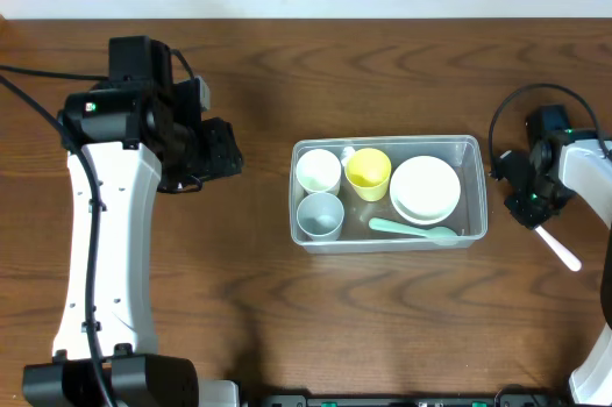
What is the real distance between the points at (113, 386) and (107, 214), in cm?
13.4
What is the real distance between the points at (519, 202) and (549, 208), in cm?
4.8
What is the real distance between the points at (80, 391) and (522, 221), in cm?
63.9
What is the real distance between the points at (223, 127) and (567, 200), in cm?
54.0
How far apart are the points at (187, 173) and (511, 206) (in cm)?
49.5
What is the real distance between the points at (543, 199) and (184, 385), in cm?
57.1
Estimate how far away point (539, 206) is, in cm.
82.3
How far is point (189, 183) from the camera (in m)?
0.644
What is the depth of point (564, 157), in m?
0.658
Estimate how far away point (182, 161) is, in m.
0.585
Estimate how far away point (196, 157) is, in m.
0.607
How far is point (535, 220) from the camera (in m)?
0.839
